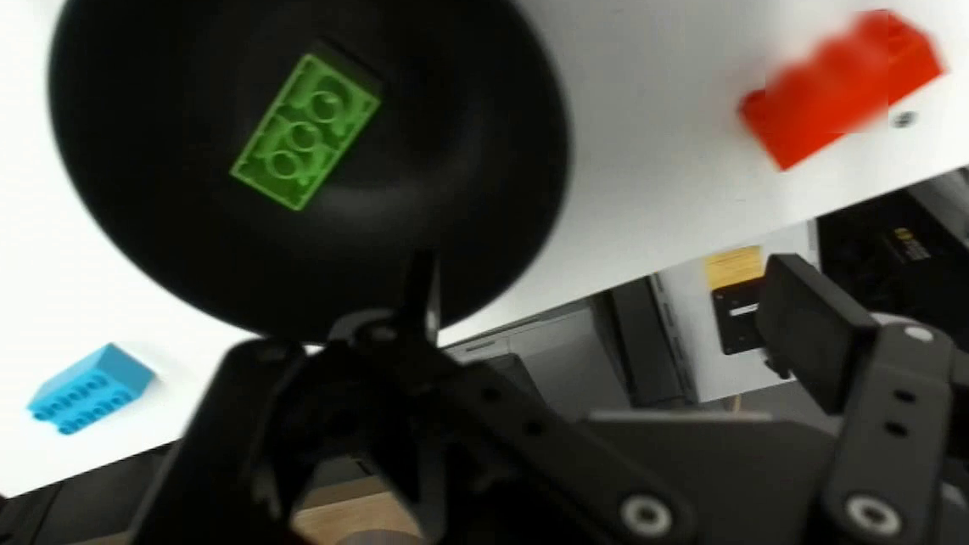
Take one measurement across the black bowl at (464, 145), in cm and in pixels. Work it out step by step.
Real size ≈ 16.5 cm
Edges: (55, 137), (568, 137)
Size in pixels = 568 − 55 = 513 px
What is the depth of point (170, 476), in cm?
8.1
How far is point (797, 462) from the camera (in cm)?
8.7
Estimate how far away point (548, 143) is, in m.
0.214
